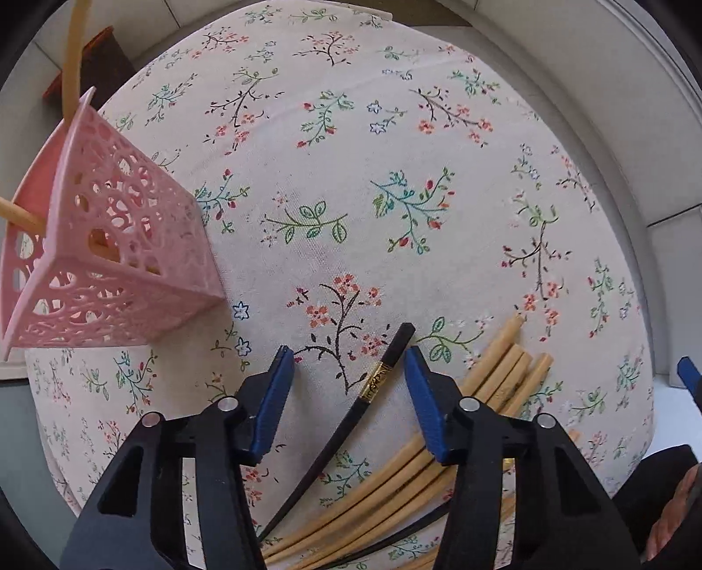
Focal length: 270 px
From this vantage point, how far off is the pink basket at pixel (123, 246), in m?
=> Approximately 0.060 m.
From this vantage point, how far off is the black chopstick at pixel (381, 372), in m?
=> Approximately 0.120 m.
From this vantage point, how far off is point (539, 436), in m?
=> Approximately 0.058 m.
